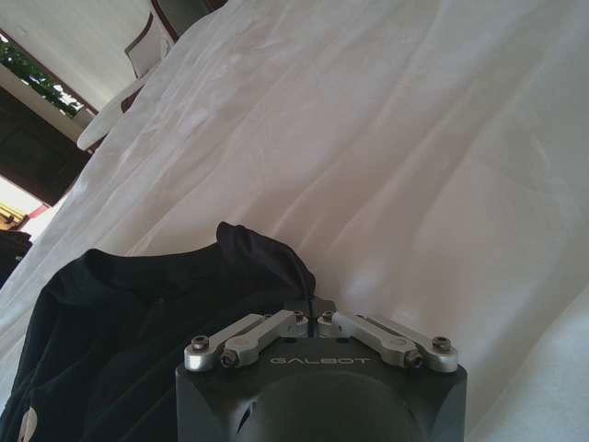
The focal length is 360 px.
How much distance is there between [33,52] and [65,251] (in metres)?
4.155

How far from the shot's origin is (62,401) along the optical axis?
265 mm

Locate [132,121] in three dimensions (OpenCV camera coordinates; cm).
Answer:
(-41.4, -27.0, 94.0)

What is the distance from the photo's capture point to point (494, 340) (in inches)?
5.82

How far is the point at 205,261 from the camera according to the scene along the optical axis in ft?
1.029

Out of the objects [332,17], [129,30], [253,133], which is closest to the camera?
[253,133]

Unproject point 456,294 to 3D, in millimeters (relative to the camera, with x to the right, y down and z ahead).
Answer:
(80, 34, 174)

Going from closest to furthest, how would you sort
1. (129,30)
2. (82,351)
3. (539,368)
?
(539,368), (82,351), (129,30)

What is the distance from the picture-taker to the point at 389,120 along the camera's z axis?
0.294 m

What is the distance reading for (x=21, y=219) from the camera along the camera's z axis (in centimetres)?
446.5

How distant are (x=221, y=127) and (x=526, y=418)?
467 millimetres

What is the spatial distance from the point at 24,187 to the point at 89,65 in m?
1.639

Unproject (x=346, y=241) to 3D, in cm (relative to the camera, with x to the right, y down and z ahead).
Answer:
(3.8, 1.2, 24.0)

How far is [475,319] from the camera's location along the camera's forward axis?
160mm

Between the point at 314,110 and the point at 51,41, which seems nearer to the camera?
the point at 314,110

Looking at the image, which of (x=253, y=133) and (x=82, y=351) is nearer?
(x=82, y=351)

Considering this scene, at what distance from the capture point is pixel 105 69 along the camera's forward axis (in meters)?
3.656

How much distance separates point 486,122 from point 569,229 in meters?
0.105

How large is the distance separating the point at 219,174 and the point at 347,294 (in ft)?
0.810

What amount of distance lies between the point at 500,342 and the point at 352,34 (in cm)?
38.8

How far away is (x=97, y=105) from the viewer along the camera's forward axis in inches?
157.83

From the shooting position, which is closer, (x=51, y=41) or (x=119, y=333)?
(x=119, y=333)

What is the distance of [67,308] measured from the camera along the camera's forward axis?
35.8cm
